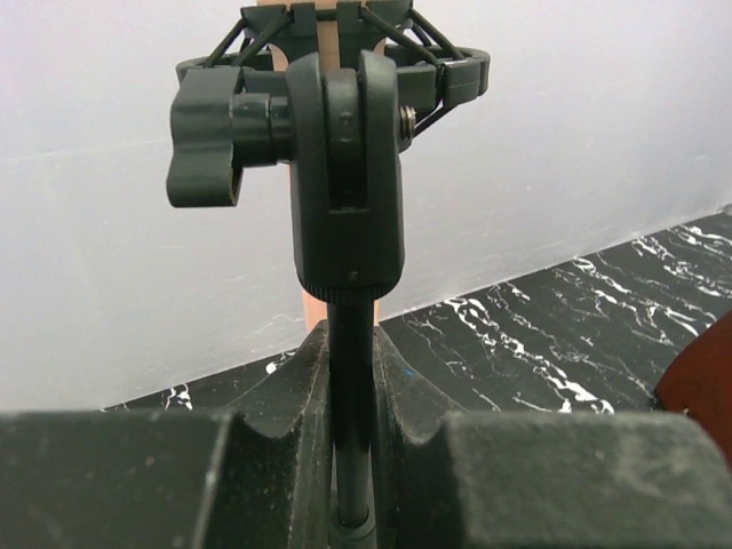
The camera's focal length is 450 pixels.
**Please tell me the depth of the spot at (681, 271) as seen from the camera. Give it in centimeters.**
Roughly 61.8 centimeters.

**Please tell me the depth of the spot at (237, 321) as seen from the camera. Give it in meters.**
Close to 0.440 meters.

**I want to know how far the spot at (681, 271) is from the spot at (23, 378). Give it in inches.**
Just about 30.6 inches.

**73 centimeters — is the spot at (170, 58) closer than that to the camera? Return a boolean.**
True

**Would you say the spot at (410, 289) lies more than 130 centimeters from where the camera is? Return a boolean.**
False

